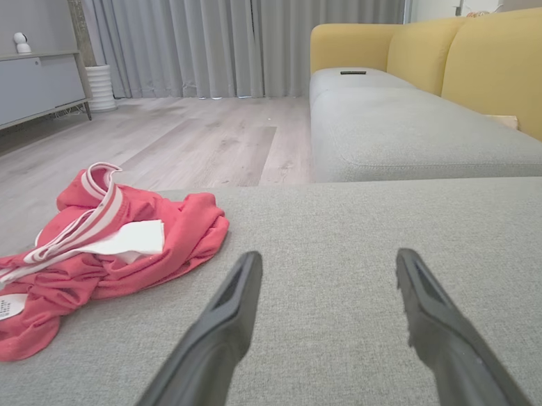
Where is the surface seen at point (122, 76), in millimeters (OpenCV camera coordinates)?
(-1559, -1349, 4000)

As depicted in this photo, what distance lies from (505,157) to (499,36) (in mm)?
698

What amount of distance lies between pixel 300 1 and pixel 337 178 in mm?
3390

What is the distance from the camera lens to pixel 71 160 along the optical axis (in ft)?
6.621

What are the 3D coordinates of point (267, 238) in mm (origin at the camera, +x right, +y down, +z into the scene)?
(-3, 37, 361)

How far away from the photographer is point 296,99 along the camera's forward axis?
3694 mm

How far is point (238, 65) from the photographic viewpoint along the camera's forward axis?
382.3 cm

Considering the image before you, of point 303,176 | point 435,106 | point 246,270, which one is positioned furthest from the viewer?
point 303,176

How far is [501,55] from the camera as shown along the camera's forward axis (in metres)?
1.079

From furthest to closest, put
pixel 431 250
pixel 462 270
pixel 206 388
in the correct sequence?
pixel 431 250, pixel 462 270, pixel 206 388

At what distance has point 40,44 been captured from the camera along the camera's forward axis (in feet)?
9.835

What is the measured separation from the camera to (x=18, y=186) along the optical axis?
5.569 feet

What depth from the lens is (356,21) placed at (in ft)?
11.591

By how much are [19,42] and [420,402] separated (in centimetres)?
344.0

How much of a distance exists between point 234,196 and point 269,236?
137 mm

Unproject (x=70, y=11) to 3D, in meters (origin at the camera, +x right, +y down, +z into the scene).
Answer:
(-1.649, -1.590, 3.166)

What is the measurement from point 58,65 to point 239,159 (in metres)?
1.643

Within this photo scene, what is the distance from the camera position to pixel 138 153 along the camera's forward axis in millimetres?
2067

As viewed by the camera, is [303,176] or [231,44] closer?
[303,176]

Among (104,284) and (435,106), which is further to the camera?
(435,106)

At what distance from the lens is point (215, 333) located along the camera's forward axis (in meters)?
0.075

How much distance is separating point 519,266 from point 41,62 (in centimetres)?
292.0

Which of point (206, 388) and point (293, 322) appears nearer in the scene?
point (206, 388)
